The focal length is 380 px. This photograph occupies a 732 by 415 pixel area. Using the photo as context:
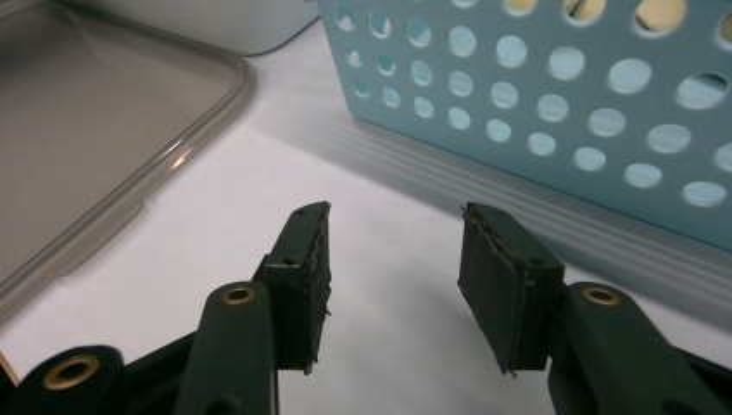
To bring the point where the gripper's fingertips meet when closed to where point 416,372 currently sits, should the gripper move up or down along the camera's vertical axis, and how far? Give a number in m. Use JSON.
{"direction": "down", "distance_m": 0.041}

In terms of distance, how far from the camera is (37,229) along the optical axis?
0.165m

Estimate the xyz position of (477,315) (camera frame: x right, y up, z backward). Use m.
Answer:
(0.029, -0.028, -0.098)

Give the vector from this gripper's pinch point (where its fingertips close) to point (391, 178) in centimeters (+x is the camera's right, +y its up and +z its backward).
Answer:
(0.2, 1.8, -4.1)

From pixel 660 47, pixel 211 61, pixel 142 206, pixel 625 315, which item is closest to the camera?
pixel 625 315

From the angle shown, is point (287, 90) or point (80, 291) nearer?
point (80, 291)

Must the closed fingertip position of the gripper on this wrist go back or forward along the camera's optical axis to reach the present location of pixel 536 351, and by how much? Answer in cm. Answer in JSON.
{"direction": "back", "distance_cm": 4.1}

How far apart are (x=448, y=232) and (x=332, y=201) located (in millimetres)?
47

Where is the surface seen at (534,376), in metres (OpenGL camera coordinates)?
(0.047, -0.047, -0.103)

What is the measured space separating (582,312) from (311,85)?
0.174 m

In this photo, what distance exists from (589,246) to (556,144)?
0.116 feet

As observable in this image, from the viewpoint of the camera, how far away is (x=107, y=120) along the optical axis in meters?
0.209

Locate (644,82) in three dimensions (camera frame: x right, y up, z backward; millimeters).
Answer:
(68, 31, -91)

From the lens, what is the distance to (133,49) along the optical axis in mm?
254

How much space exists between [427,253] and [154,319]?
9.9 cm

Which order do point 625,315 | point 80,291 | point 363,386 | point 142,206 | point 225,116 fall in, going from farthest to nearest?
point 225,116 > point 142,206 > point 80,291 > point 363,386 > point 625,315

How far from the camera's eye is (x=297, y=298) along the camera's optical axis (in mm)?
73

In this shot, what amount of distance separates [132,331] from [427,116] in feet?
0.436

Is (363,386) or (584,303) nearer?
(584,303)

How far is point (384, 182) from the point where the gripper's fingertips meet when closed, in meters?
0.044

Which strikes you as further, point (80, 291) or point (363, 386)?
point (80, 291)

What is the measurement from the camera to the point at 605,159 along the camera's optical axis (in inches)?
4.47

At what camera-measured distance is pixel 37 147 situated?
202mm

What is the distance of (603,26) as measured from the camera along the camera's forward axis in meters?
0.087

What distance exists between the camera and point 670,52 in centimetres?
8.3

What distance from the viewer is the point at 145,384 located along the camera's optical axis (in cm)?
6.2
